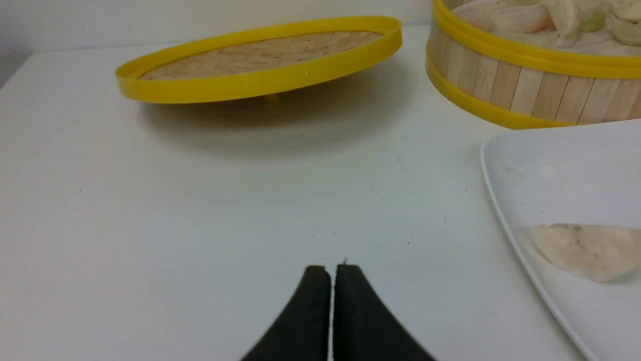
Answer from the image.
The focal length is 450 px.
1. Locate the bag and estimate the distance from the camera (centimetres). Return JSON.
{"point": null, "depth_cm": null}
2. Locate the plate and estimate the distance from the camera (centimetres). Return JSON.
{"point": [551, 165], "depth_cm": 35.3}
